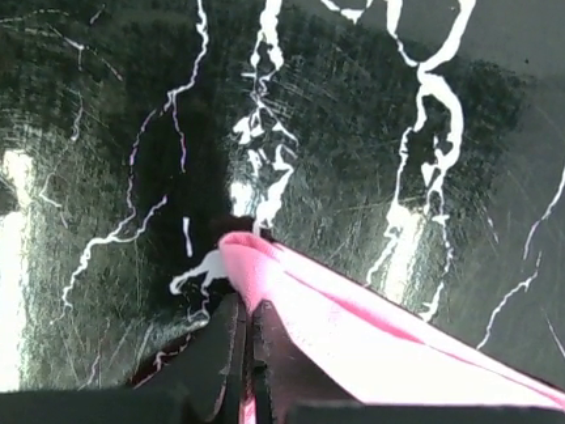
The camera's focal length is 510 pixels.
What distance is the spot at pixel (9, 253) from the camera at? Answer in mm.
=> 130 mm
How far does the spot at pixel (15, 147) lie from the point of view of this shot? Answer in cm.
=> 12.4 cm
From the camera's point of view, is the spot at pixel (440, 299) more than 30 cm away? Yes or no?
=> no
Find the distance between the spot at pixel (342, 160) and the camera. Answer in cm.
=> 14.7 cm
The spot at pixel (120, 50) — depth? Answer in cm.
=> 12.5 cm
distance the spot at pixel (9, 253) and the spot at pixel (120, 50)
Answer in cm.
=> 6.0 cm
